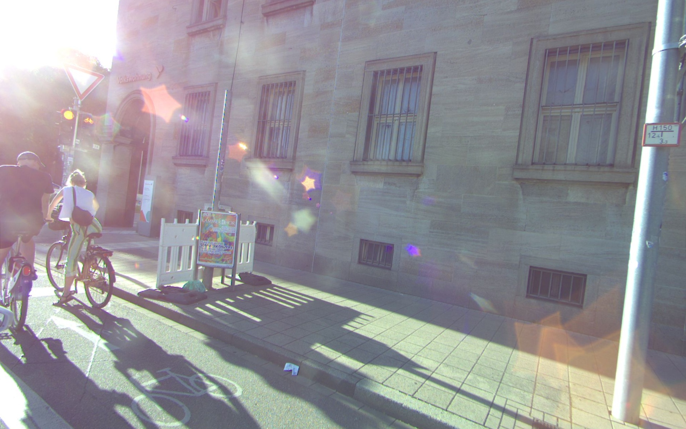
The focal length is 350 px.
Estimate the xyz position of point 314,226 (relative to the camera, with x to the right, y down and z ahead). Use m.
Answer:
(-0.71, 0.06, 8.43)

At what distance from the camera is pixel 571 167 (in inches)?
237

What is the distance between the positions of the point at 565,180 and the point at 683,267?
193 centimetres

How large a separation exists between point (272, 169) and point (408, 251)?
13.8 ft

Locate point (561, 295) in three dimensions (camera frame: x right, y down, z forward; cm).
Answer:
(361, 114, 587)

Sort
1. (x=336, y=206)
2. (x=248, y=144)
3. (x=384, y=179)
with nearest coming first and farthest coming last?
(x=384, y=179)
(x=336, y=206)
(x=248, y=144)

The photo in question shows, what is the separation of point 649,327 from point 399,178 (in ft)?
16.1

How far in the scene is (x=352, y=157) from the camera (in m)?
7.98

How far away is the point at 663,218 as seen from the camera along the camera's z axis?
3.05 m

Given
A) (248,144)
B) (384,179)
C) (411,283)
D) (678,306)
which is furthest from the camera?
(248,144)

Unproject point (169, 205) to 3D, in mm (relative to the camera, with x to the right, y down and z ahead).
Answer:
(-5728, -577, 11505)

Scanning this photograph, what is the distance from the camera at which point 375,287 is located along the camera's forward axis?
740 cm

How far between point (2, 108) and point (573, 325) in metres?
43.8

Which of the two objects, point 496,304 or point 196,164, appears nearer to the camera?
point 496,304

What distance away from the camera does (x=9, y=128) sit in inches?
1268

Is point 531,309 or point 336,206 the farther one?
point 336,206

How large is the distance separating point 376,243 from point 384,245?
0.67 feet

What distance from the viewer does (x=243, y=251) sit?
22.6 feet

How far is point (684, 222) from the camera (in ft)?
16.5

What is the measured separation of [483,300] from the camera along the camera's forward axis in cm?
638

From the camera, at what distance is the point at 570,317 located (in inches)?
224

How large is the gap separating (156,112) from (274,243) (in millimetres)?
7058
